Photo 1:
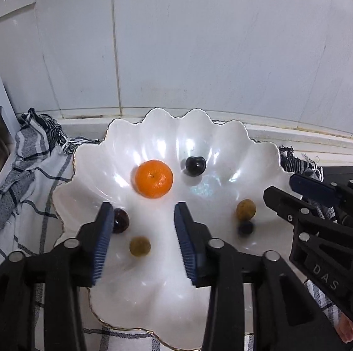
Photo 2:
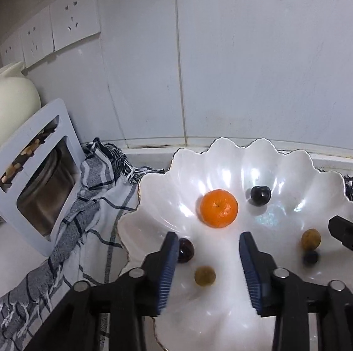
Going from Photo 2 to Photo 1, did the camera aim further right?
yes
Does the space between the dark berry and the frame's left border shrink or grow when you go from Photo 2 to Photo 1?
shrink
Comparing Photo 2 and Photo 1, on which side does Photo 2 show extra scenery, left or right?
left
